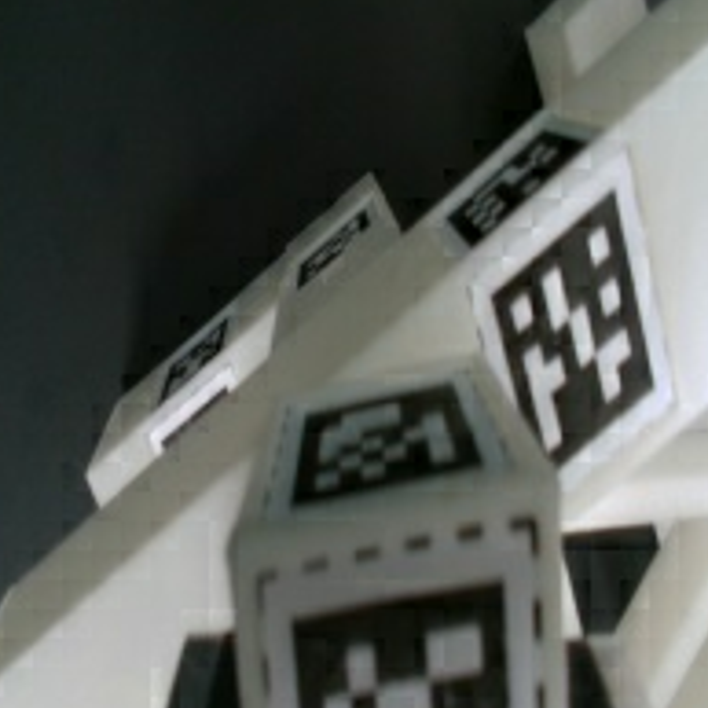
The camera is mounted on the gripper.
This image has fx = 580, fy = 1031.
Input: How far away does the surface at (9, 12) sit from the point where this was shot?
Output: 169 millimetres
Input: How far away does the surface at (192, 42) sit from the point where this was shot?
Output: 174 millimetres
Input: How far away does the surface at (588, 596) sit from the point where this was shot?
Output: 203 millimetres
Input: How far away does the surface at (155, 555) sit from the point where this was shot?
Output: 105 millimetres
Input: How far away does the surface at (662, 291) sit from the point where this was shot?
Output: 98 millimetres
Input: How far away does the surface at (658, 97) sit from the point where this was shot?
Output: 94 millimetres
